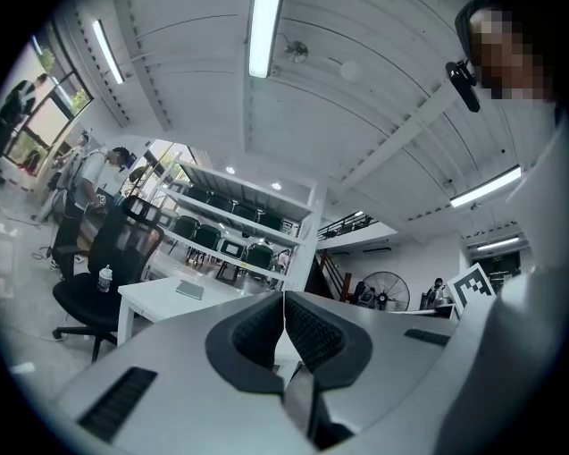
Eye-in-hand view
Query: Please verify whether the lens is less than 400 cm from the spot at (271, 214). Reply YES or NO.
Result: YES
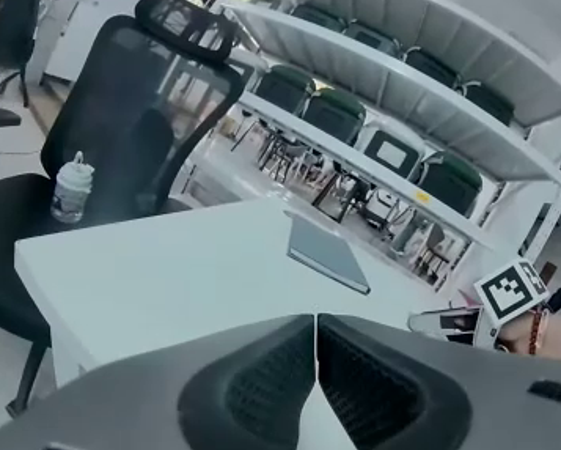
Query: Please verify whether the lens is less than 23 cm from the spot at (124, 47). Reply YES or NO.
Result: NO
